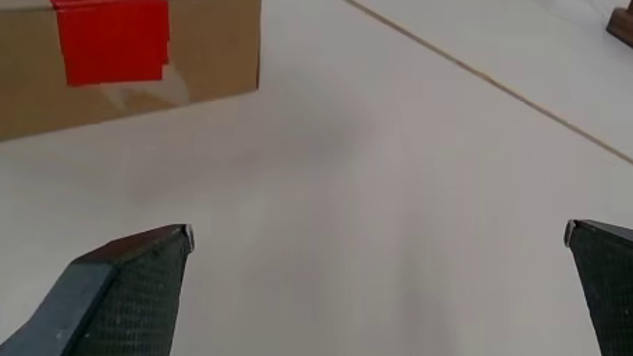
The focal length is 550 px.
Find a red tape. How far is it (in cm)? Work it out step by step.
Pixel: (111, 11)
Endpoints: (59, 30), (169, 22)
Size in the image = sqrt((169 - 59)**2 + (30 - 22)**2) = 110 px
Real size ~ 3.9 cm
Depth = focal length * real size / size in the image = 550 * 3.9 / 110 = 19.5 cm
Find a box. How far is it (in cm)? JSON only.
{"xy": [47, 38], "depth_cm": 19.5}
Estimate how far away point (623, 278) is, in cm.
8.4
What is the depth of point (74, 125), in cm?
21.9
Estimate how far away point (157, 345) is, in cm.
8.5
